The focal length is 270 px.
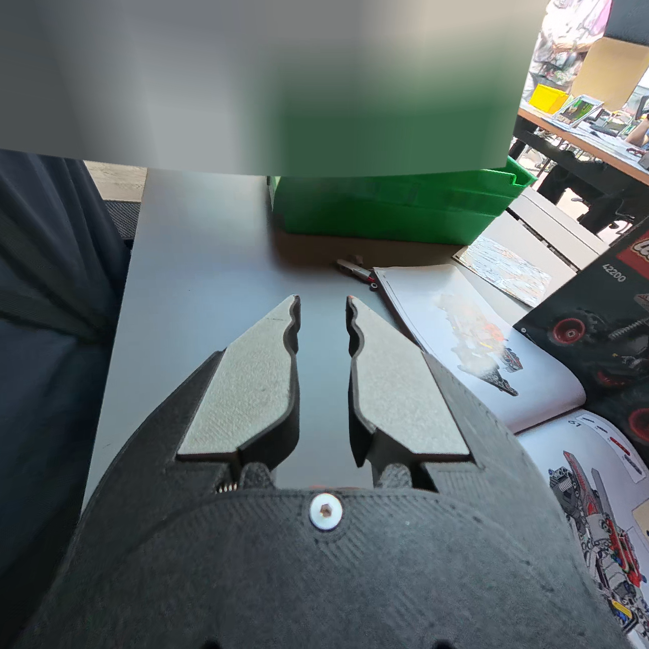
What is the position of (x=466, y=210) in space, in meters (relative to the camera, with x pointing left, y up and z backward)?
(-0.172, 0.138, -0.329)

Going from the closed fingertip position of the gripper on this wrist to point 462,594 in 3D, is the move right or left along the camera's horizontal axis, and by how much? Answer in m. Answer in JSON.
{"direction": "right", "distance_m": 0.021}

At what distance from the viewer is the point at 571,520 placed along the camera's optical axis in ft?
0.57

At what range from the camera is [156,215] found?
0.946ft

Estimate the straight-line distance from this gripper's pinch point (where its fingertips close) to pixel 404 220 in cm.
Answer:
22.4

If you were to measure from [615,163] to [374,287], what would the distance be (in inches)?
71.38

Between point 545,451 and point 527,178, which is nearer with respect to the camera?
point 545,451

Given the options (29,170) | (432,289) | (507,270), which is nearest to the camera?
(29,170)

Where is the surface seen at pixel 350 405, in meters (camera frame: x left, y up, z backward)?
(-0.008, -0.024, -0.082)

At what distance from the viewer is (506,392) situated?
0.22 meters

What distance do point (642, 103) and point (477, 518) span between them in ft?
8.75

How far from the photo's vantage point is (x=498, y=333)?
27.6cm

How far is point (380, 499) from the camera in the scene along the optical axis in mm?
52

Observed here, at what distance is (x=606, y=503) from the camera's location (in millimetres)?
188

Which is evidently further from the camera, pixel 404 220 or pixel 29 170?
pixel 404 220

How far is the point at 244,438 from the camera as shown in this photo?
6.6cm

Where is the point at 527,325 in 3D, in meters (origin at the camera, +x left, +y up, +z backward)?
(-0.206, -0.001, -0.276)

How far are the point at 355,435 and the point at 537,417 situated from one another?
0.22m

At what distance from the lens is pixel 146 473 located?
5.9 cm

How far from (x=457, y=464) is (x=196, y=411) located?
66 mm

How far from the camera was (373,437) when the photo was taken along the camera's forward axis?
0.07 meters

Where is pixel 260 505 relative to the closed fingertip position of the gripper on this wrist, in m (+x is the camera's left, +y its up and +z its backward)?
(0.012, -0.048, 0.102)

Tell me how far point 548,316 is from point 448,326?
9.1cm

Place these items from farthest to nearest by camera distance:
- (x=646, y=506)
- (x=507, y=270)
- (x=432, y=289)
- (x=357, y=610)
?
(x=507, y=270) > (x=432, y=289) > (x=646, y=506) > (x=357, y=610)

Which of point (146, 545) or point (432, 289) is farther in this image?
point (432, 289)

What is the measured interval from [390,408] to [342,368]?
0.481ft

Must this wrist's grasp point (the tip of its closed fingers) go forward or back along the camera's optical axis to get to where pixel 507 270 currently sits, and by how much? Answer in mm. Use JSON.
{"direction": "forward", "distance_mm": 219}
